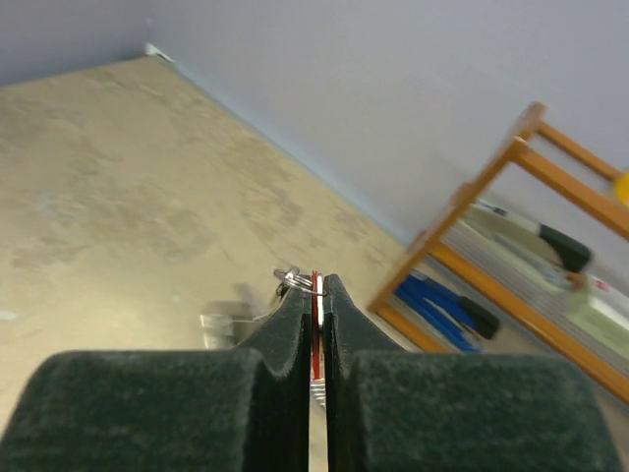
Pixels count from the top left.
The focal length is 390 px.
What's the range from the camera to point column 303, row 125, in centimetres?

The depth is 67.0 cm.

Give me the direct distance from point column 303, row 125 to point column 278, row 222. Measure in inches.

Just about 7.8 in.

